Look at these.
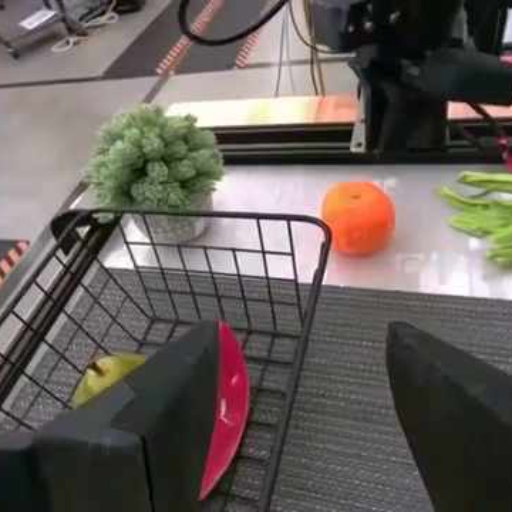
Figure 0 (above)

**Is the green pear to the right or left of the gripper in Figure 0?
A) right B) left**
B

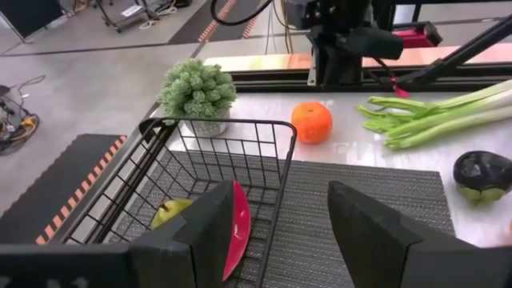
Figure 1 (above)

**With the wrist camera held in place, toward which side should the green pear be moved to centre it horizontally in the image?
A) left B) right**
B

